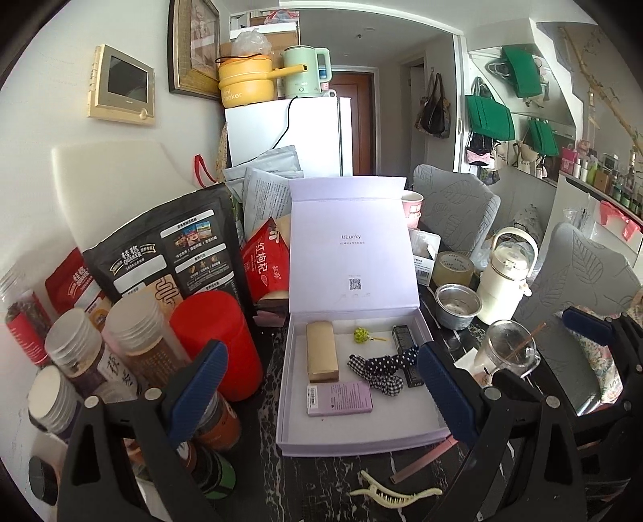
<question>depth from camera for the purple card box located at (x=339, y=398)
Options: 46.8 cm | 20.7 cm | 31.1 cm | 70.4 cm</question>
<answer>31.1 cm</answer>
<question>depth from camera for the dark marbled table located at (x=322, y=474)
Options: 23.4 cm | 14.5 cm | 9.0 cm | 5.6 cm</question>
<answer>23.4 cm</answer>
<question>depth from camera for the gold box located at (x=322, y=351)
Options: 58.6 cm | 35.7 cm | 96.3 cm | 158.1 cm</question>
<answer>35.7 cm</answer>
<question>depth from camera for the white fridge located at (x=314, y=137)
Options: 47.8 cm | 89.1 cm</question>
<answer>89.1 cm</answer>
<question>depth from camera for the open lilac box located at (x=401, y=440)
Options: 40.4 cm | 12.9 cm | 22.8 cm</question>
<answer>22.8 cm</answer>
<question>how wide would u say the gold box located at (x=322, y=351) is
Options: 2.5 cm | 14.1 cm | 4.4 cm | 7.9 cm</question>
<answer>4.4 cm</answer>
